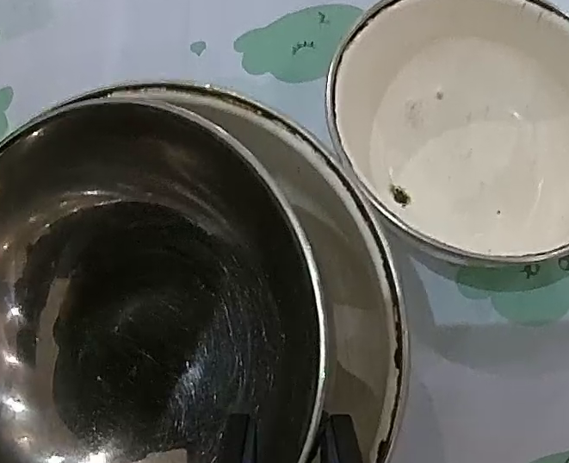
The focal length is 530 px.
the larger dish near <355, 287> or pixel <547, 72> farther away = pixel <547, 72>
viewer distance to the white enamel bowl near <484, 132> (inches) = 8.0
